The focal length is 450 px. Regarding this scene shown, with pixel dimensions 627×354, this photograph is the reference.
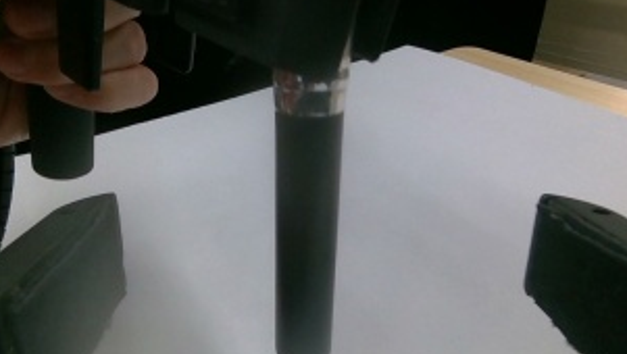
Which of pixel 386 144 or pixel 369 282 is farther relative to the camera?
pixel 386 144

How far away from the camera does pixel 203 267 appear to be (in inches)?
11.23

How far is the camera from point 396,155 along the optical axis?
0.38 metres

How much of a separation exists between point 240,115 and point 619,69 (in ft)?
4.69

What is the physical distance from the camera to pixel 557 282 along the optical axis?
88mm

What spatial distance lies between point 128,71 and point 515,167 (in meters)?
0.29

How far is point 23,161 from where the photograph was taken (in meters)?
0.44

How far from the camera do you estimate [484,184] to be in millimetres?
333

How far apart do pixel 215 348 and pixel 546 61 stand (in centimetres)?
172.4

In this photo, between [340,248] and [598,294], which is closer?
[598,294]

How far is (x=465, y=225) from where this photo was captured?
29.7 cm

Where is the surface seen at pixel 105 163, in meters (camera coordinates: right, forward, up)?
(-0.197, 0.416, 0.013)

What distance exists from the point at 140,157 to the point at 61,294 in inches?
14.80

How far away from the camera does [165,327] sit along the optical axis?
0.807 ft

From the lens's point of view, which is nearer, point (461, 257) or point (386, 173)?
point (461, 257)

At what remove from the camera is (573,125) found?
0.39 m

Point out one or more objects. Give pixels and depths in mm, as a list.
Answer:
- black handle (309, 246): 114 mm

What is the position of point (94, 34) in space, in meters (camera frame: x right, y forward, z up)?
(-0.059, 0.118, 0.038)
